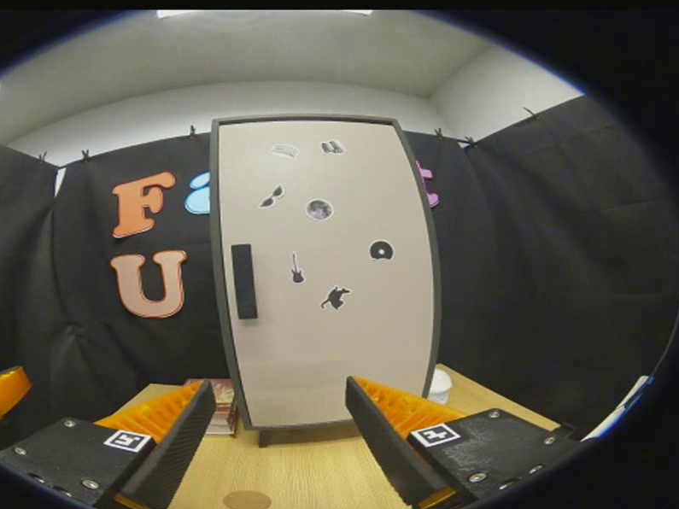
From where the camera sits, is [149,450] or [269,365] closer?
[149,450]

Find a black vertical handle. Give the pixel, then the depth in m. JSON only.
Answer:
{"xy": [243, 281], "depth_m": 0.394}

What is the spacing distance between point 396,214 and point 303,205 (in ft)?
0.547

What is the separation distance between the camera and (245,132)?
41.8 centimetres

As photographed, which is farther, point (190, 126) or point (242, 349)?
point (190, 126)

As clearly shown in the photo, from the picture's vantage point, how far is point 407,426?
0.271ft

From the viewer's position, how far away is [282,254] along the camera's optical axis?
1.369ft

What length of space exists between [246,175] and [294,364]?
0.387 m

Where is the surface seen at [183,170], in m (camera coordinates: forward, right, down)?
(0.865, -0.601, -0.426)

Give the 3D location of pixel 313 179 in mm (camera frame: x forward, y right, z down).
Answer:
(436, -38, -150)

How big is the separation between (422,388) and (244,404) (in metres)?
0.364

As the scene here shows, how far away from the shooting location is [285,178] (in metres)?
0.427

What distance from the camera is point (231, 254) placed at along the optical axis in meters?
0.398

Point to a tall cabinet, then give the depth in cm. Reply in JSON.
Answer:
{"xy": [323, 272], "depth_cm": 42.9}

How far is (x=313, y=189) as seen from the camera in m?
0.435

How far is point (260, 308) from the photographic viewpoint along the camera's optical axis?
1.325ft

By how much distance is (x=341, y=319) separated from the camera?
0.430 meters

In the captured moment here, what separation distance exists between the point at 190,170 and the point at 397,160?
840mm

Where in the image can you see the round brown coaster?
(246, 500)

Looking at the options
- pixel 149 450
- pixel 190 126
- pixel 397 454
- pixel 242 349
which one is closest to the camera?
pixel 149 450
